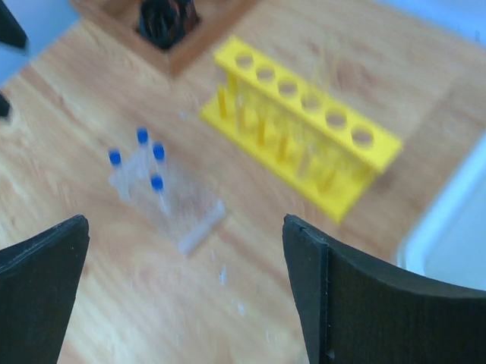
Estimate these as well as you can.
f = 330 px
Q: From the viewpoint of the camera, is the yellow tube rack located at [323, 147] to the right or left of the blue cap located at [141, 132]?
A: Right
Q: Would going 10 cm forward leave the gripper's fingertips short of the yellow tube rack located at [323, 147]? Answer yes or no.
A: Yes
